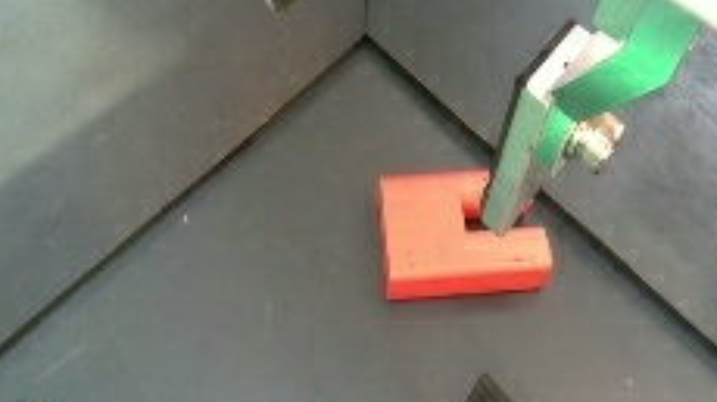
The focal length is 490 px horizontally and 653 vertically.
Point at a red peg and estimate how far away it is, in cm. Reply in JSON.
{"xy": [466, 241], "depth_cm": 30.1}
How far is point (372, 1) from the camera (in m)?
0.406
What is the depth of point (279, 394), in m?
0.280
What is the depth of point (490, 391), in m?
0.245
